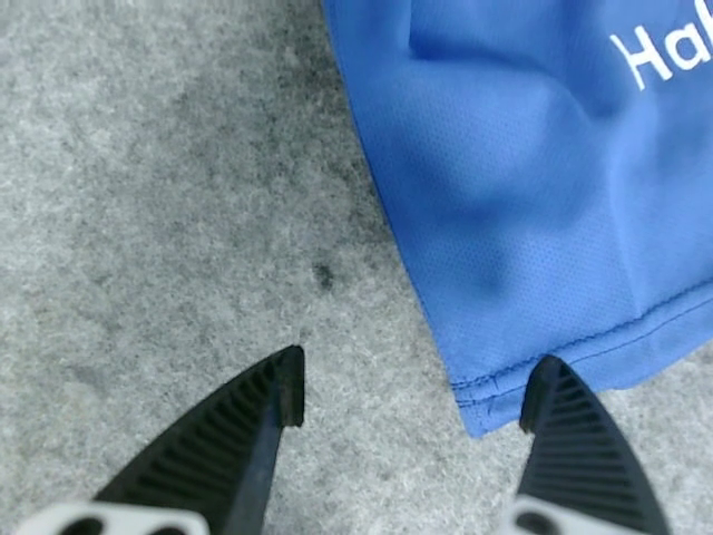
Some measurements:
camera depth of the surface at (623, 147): 159 mm
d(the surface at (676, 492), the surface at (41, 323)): 209 mm
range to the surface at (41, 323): 147 mm
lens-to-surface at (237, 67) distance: 153 mm
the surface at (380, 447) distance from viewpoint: 158 mm
